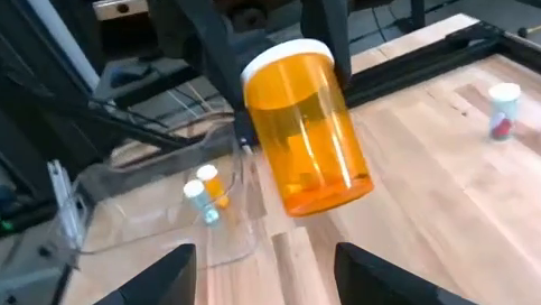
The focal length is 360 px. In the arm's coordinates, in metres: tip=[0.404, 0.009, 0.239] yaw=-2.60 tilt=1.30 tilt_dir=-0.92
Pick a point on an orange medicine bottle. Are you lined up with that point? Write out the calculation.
Orange medicine bottle: at (294, 100)
Spot straight below the gripper: below the image
Gap right in the image ≈ 0.020 m
Gap up in the image ≈ 0.062 m
Image right, in the arm's axes = (cos(yaw), sin(yaw)) = (cos(-2.60), sin(-2.60)) = (-0.857, -0.516)
Image up, in the arm's axes = (-sin(yaw), cos(yaw)) = (0.516, -0.857)
Move = gap right * image right + gap up * image up = 0.020 * (-0.857, -0.516) + 0.062 * (0.516, -0.857) = (0.015, -0.063) m
Goal = tip + move = (0.404, 0.009) + (0.015, -0.063) = (0.419, -0.054) m
Distance to move = sqrt(0.015^2 + (-0.063)^2) = 0.065 m
Lined up (within 0.02 m)? 0.065 >= 0.02, so no
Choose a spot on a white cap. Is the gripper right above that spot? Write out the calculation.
White cap: at (301, 45)
Spot straight below the gripper: below the image
Gap right in the image ≈ 0.029 m
Gap up in the image ≈ 0.077 m
Image right, in the arm's axes = (cos(yaw), sin(yaw)) = (cos(-2.60), sin(-2.60)) = (-0.857, -0.516)
Image up, in the arm's axes = (-sin(yaw), cos(yaw)) = (0.516, -0.857)
Move = gap right * image right + gap up * image up = 0.029 * (-0.857, -0.516) + 0.077 * (0.516, -0.857) = (0.015, -0.081) m
Goal = tip + move = (0.404, 0.009) + (0.015, -0.081) = (0.419, -0.072) m
Distance to move = sqrt(0.015^2 + (-0.081)^2) = 0.082 m
Lined up (within 0.02 m)? 0.082 >= 0.02, so no
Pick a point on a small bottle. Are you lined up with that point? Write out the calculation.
Small bottle: at (207, 174)
Spot straight below the gripper: below the image
Gap right in the image ≈ -0.122 m
Gap up in the image ≈ 0.345 m
Image right, in the arm's axes = (cos(yaw), sin(yaw)) = (cos(-2.60), sin(-2.60)) = (-0.857, -0.516)
Image up, in the arm's axes = (-sin(yaw), cos(yaw)) = (0.516, -0.857)
Move = gap right * image right + gap up * image up = -0.122 * (-0.857, -0.516) + 0.345 * (0.516, -0.857) = (0.283, -0.233) m
Goal = tip + move = (0.404, 0.009) + (0.283, -0.233) = (0.687, -0.224) m
Distance to move = sqrt(0.283^2 + (-0.233)^2) = 0.367 m
Lined up (within 0.02 m)? 0.367 >= 0.02, so no
